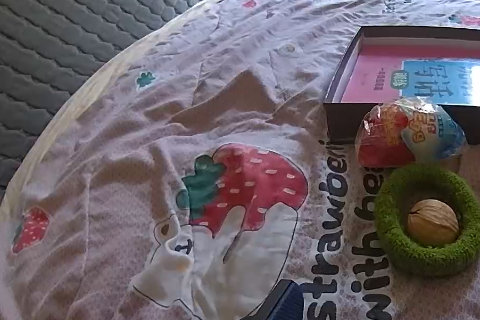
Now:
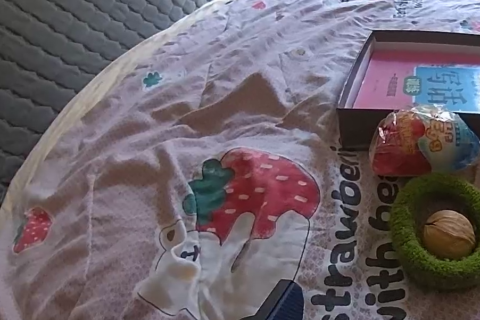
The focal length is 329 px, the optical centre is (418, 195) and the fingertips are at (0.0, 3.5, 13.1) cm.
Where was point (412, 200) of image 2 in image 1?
[396, 190]
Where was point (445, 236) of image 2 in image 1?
[428, 224]
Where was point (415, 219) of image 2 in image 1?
[399, 208]
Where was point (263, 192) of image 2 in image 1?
[253, 186]
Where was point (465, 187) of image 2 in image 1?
[448, 176]
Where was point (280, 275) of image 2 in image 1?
[269, 264]
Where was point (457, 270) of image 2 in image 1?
[439, 256]
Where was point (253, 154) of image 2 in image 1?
[243, 149]
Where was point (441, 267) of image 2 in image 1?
[424, 254]
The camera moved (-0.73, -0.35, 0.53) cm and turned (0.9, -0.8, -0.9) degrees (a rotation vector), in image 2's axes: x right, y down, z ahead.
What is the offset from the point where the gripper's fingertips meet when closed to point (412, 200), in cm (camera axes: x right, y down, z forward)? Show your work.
In image 1: (396, 190)
Lens distortion: small
With the camera's turn undone = (396, 190) rotated by (-0.9, 0.8, 0.9) degrees = (401, 195)
Parallax in x = 401 - 412 = -11 px
Pixels from centre = 401 - 418 = -17 px
Depth = (focal length × move right - pixels from centre × move ahead) / parallax = (329 × (-0.73) - (-17) × 0.53) / (-11) = (-240.17 - (-9.01)) / (-11) = -231.16 / (-11) = 21.0 cm
Right of the camera = (x - centre x) × depth / focal length = (412 - 418) × 21.0 / 329 = -0.4 cm
Down from the camera = (y - centre y) × depth / focal length = (200 - 195) × 21.0 / 329 = 0.3 cm
From the fingertips = (right, down, depth) - fingertips = (-0.4, 0.3, 21.0) - (0.0, 3.5, 13.1) = (-0.4, -3.2, 7.9) cm
Between the fingers? no
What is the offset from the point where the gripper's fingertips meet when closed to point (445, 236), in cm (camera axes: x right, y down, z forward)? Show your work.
In image 1: (428, 224)
Lens distortion: small
With the camera's turn undone = (428, 224) rotated by (-0.9, 0.8, 0.9) degrees = (432, 229)
Parallax in x = 432 - 445 = -13 px
Pixels from centre = 432 - 418 = 14 px
Depth = (focal length × move right - pixels from centre × move ahead) / parallax = (329 × (-0.73) - 14 × 0.53) / (-13) = (-240.17 - 7.42) / (-13) = -247.59 / (-13) = 19.0 cm
Right of the camera = (x - centre x) × depth / focal length = (445 - 418) × 19.0 / 329 = 1.6 cm
Down from the camera = (y - centre y) × depth / focal length = (236 - 195) × 19.0 / 329 = 2.4 cm
From the fingertips = (right, down, depth) - fingertips = (1.6, 2.4, 19.0) - (0.0, 3.5, 13.1) = (1.6, -1.1, 5.9) cm
Between the fingers? no
